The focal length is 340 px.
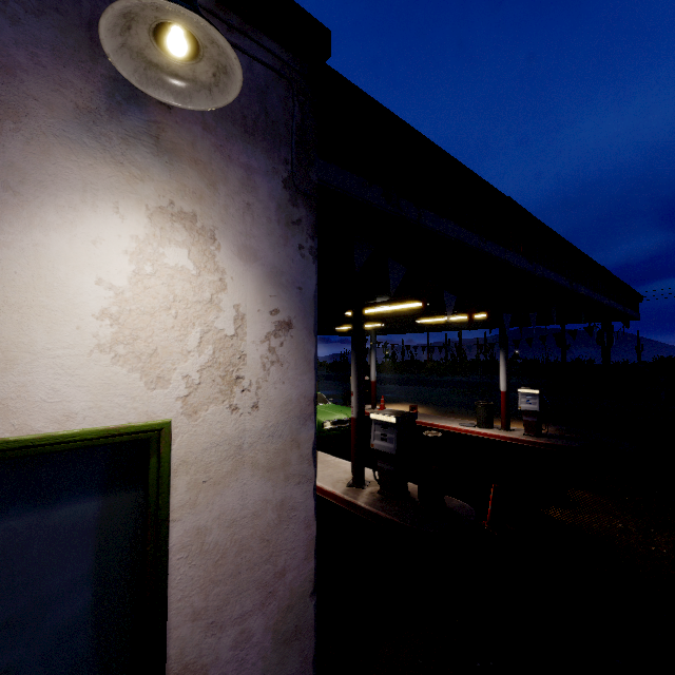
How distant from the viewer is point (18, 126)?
1309 millimetres

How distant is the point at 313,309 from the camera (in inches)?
87.5

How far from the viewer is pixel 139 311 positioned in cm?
156

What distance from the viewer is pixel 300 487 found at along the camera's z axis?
2098 mm

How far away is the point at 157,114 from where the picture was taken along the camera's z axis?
1641 millimetres

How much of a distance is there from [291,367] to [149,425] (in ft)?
2.70

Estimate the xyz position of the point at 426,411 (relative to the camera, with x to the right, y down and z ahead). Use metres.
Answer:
(4.37, 3.65, 16.55)

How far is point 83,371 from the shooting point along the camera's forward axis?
141cm

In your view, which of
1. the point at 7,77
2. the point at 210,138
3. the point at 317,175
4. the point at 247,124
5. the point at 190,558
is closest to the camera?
the point at 7,77

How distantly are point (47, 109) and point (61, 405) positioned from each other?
1202mm

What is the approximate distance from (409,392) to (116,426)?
2331cm

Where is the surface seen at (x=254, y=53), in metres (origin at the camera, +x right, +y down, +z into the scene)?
(-0.49, -1.69, 2.01)

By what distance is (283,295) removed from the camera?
2070 mm

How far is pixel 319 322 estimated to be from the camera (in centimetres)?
1408

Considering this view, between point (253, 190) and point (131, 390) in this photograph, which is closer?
point (131, 390)

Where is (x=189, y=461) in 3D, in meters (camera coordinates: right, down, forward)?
(-0.73, 0.61, 1.67)

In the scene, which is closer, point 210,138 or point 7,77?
point 7,77

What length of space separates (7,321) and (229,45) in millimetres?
1281

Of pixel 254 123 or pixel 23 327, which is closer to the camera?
pixel 23 327

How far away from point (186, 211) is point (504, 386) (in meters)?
12.4

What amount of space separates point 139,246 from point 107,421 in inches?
31.4

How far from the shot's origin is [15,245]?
1.29m

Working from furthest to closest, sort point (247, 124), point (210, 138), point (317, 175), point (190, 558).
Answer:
point (317, 175), point (247, 124), point (210, 138), point (190, 558)
